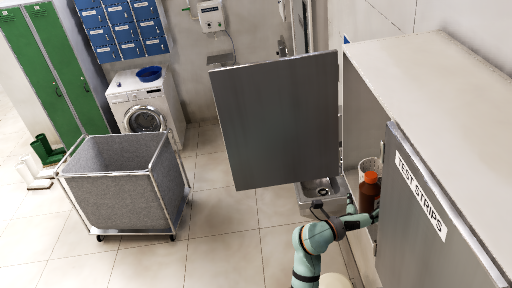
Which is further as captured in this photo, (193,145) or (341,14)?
(193,145)

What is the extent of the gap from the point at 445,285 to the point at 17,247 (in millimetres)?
3865

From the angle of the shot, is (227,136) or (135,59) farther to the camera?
(135,59)

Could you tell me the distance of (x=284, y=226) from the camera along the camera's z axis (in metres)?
3.18

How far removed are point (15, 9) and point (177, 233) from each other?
252.0 centimetres

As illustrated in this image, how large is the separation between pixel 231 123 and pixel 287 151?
0.20 meters

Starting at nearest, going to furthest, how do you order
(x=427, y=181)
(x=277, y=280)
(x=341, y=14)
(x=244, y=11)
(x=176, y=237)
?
(x=427, y=181), (x=341, y=14), (x=277, y=280), (x=176, y=237), (x=244, y=11)

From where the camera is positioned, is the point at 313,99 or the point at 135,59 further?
the point at 135,59

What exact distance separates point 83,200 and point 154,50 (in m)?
1.74

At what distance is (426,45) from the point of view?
35.51 inches

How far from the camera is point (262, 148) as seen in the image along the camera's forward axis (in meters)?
1.12

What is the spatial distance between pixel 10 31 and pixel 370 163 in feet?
12.28

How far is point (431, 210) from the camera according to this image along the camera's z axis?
53.8cm

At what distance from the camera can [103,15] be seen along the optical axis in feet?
12.07

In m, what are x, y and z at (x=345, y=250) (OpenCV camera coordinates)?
(0.691, 0.822, 2.872)

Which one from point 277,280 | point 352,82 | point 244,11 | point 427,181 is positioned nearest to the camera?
point 427,181

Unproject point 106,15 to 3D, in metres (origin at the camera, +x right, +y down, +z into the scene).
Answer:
(-1.477, -1.270, 3.676)

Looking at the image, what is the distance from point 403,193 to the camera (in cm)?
64.4

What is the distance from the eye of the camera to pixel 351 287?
2.24 metres

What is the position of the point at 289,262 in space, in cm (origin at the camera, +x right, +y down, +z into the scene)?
(26.0, 91.9, 288.3)

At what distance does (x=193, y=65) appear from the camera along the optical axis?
431.9 centimetres

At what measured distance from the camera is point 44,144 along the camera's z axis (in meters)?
4.40

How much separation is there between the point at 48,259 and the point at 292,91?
315.5 centimetres
